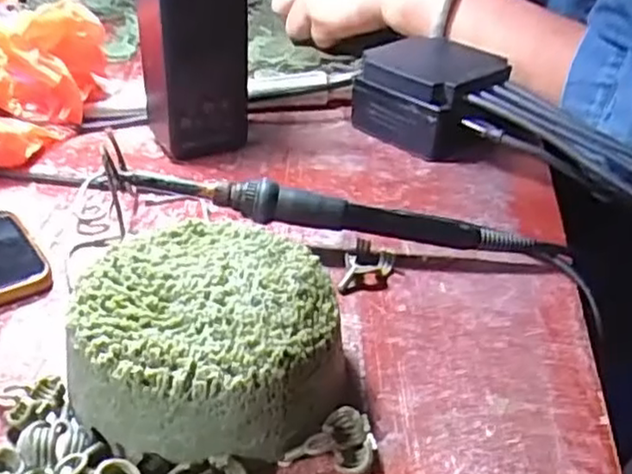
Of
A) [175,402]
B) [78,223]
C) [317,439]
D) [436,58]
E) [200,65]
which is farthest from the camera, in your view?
[436,58]

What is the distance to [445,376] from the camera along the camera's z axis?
0.287m

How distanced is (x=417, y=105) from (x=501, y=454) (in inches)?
9.87

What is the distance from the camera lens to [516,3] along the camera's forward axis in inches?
20.31

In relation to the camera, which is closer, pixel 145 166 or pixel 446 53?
pixel 145 166

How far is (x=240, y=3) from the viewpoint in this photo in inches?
16.37

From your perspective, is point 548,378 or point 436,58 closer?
point 548,378

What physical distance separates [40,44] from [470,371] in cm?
34.0

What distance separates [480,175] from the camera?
44.2 cm

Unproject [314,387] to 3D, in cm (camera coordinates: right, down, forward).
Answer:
(-0.1, 5.5, 24.7)

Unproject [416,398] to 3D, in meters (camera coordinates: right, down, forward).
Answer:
(0.040, 0.066, 0.275)

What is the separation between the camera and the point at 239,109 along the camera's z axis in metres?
0.450

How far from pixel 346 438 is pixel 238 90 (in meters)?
0.262

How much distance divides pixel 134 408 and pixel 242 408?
1.48 inches

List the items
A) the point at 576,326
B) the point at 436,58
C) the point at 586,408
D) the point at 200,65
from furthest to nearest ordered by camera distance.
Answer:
the point at 436,58 → the point at 200,65 → the point at 576,326 → the point at 586,408

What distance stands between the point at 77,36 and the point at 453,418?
339 mm

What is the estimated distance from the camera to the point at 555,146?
42.0 centimetres

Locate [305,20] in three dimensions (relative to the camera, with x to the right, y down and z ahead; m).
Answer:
(-0.010, -0.165, 0.557)

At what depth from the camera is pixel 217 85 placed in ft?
1.421

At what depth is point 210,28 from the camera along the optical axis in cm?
41.1

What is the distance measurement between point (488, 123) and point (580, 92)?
0.084m

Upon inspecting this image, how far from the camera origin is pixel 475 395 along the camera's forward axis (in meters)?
0.278
